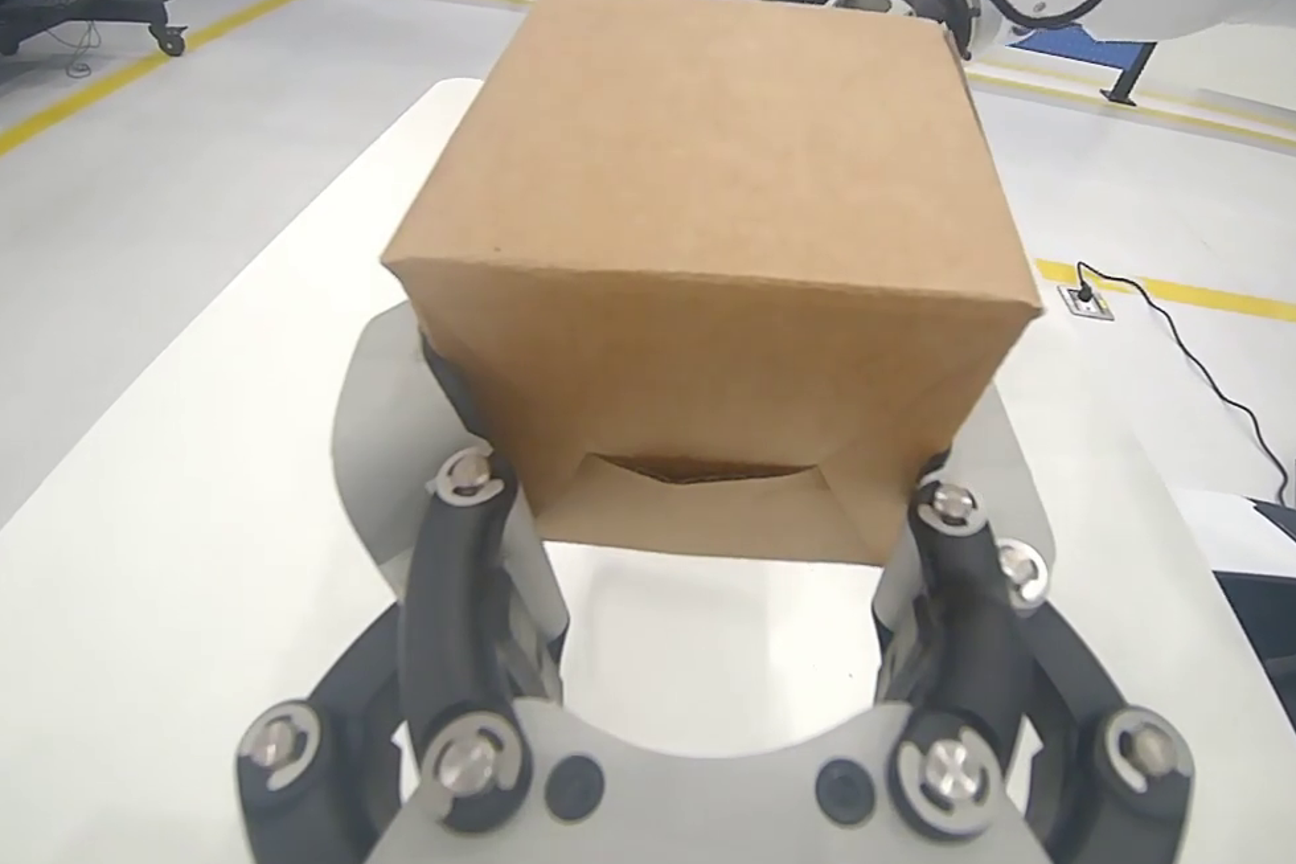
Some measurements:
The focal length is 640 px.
Q1. Can the hand, opened 0.033 meters, get around the carton at (x=712, y=230)? (yes/no)
A1. no

